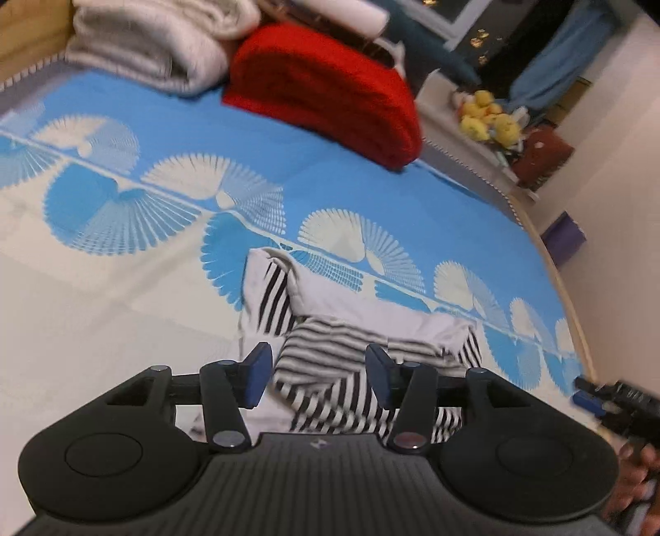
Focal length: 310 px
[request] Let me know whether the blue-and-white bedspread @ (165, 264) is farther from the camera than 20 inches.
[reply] No
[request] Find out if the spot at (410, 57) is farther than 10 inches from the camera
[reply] Yes
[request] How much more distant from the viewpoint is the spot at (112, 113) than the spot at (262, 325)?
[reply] Approximately 4.1 inches
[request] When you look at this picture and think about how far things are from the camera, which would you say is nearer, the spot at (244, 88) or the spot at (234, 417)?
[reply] The spot at (234, 417)
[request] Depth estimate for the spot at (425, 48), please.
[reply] Approximately 27.6 inches
